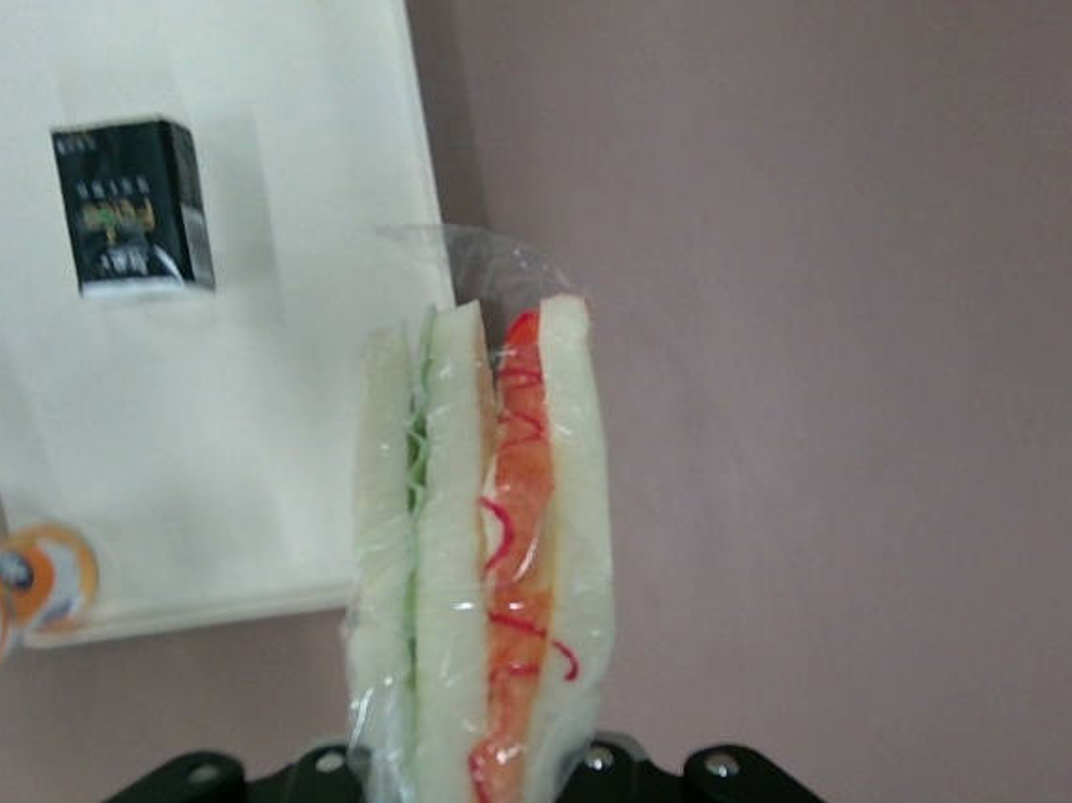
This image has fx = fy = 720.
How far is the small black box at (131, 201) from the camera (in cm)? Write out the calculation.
Real size ≈ 7.2 cm
Opposite edges: (120, 123), (145, 291)
Apparent size = √((145 - 120)² + (291 - 123)²) = 170 px
Depth = focal length × real size / apparent size = 720 × 7.2 / 170 = 30.5 cm
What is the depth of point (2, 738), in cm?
38.1
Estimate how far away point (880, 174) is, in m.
0.328
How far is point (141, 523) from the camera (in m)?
0.359
